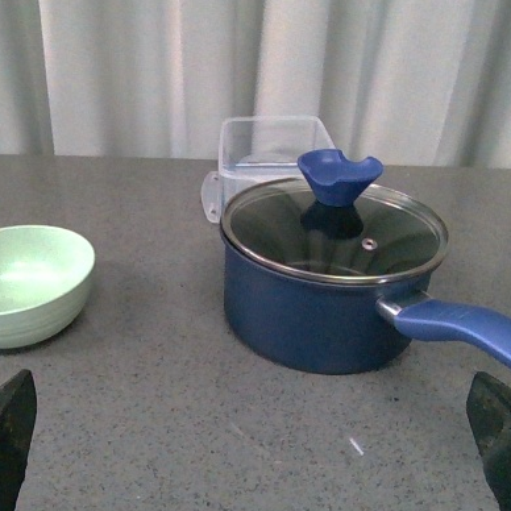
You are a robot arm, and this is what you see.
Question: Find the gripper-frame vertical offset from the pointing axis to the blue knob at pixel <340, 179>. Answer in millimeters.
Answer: down by 58

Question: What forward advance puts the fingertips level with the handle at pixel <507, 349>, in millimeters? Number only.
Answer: 130

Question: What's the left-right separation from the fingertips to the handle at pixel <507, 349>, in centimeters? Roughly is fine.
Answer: right by 15

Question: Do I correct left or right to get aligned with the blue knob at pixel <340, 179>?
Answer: right

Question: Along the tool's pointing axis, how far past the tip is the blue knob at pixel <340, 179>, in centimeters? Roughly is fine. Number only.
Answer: 26

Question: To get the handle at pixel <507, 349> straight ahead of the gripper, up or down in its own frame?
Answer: down

